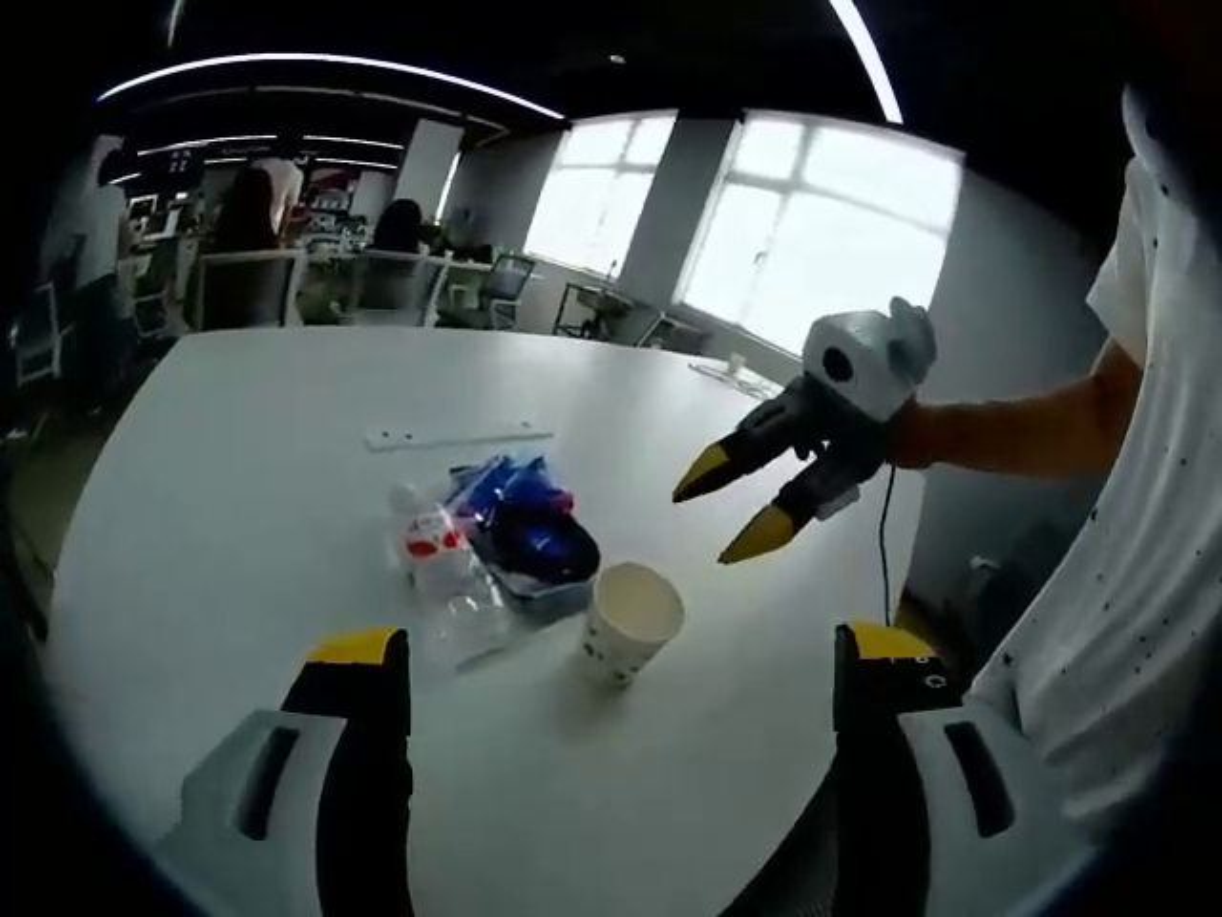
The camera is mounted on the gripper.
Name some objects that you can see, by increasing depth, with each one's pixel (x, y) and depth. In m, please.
- paper cup: [634, 612], 0.255 m
- plastic container: [541, 604], 0.333 m
- blue plastic package: [503, 478], 0.419 m
- white power strip: [451, 430], 0.539 m
- office chair: [501, 289], 2.818 m

